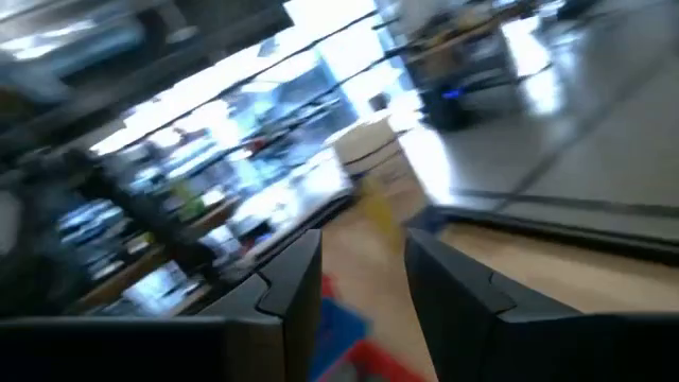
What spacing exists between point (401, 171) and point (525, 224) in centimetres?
17.1

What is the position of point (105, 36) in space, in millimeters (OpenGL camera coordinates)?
(-2089, 1376, -3079)

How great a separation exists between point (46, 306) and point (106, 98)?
3.472m

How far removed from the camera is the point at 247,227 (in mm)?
2475

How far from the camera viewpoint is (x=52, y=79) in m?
2.918

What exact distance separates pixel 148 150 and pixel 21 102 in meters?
0.974

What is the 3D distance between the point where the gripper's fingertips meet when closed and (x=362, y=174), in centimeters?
36.9

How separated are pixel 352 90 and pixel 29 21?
9.576ft

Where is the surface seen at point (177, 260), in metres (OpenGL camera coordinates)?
(-0.317, -0.139, -0.681)

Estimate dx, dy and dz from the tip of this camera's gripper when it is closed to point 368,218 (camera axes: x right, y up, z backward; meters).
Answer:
(0.036, -0.024, -0.415)

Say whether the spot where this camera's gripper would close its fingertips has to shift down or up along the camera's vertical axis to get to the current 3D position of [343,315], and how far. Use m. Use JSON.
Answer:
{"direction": "down", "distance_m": 0.134}

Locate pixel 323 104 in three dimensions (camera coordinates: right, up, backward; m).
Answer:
(-0.170, 0.966, -3.925)

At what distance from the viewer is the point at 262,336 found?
0.046 metres

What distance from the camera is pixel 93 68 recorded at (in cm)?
306.7

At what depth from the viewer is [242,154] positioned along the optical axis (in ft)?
12.228

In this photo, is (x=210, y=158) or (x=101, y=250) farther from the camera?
(x=210, y=158)

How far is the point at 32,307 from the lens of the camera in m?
0.319

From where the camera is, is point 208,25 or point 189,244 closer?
point 189,244

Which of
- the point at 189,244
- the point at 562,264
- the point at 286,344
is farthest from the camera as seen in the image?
the point at 189,244

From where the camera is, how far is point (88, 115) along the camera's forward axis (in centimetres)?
306.1

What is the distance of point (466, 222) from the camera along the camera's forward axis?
532 mm

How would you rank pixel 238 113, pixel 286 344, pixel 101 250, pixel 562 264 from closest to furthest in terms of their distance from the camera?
1. pixel 286 344
2. pixel 562 264
3. pixel 101 250
4. pixel 238 113

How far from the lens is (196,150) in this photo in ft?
11.532

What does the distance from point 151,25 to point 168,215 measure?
336.6 centimetres

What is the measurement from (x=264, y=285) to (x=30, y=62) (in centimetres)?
390.8

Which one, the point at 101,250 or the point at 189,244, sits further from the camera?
the point at 101,250

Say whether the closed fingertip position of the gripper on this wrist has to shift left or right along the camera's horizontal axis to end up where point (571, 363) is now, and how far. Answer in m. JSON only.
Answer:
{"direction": "right", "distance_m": 0.019}
